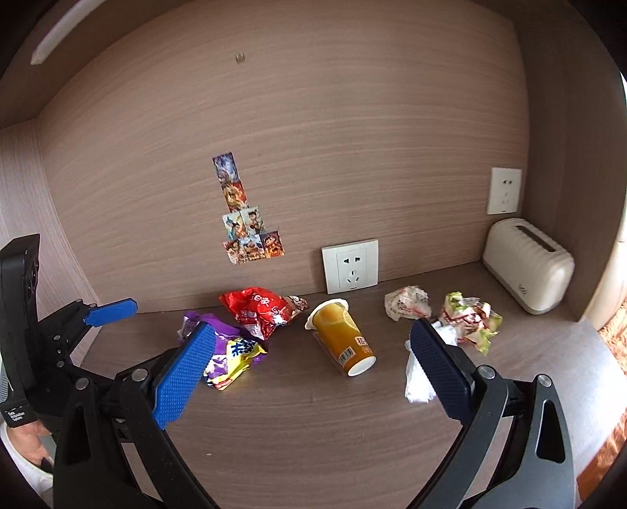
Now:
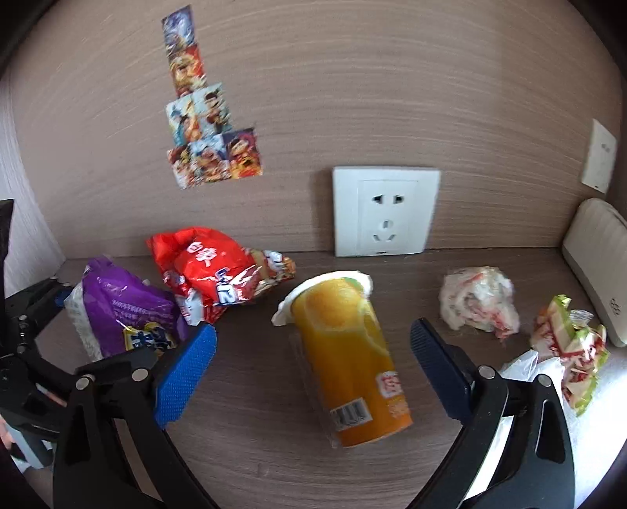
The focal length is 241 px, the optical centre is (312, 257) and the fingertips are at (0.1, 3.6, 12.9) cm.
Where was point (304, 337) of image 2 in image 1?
[320, 330]
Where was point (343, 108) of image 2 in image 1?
[324, 217]
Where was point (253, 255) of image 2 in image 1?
[285, 299]
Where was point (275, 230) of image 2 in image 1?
[292, 284]
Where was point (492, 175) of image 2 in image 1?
[415, 232]
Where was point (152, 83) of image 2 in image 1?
[209, 200]
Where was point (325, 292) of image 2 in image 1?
[327, 308]
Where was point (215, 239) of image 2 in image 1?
[264, 292]
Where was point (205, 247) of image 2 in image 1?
[263, 297]
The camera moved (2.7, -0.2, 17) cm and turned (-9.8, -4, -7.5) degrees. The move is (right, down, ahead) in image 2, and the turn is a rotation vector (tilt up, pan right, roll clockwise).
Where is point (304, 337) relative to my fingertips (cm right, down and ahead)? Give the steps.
Same point in image 1: (320, 330)
Lens distortion: small
Corrected for the turn = (320, 330) rotated by (9.8, 4, 7.5) degrees = (330, 289)
Parallax in y = 289 - 337 = -48 px
Pixels from centre = 289 - 257 = 32 px
Depth = (focal length × move down - pixels from centre × move ahead) / parallax = (241 × (-0.2) - 32 × 17) / (-48) = (-48.2 - 544) / (-48) = -592.2 / (-48) = 12.3 cm
Right of the camera ≈ -0.4 cm
Down from the camera ≈ 4.3 cm
From the fingertips = (right, down, depth) - fingertips = (-0.4, 4.3, 12.3) - (0.1, 3.6, 12.9) = (-0.5, 0.7, -0.6) cm
Would closing now pinch that exact spot? yes
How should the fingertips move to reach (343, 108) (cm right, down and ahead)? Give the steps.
Same point in image 1: (324, 217)
Lens distortion: too large to triangulate
Depth by eye ≈ 14.4 cm
Right of the camera ≈ 2.2 cm
Down from the camera ≈ -10.4 cm
From the fingertips = (right, down, depth) - fingertips = (2.2, -10.4, 14.4) - (0.1, 3.6, 12.9) = (2.1, -14.0, 1.5) cm
Would closing now pinch that exact spot? no
